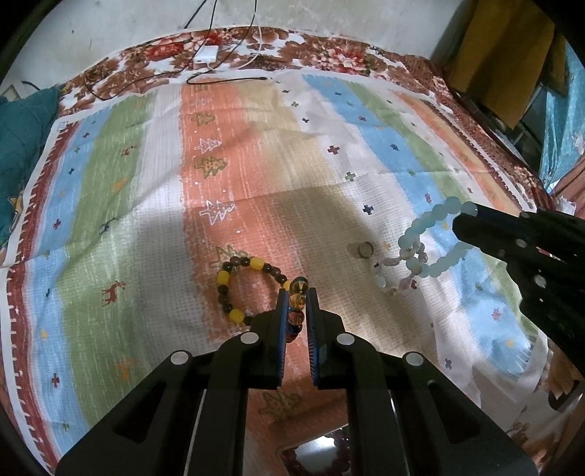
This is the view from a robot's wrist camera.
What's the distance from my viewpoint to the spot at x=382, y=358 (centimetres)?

7.0 cm, roughly.

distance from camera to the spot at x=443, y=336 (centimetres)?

21.4 cm or so.

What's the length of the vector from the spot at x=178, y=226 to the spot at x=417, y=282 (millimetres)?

Around 294 mm, point to point.

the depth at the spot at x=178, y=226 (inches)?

9.0 in.

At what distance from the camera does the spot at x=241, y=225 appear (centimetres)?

Close to 24.5 cm.

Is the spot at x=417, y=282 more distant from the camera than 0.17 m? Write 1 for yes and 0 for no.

1

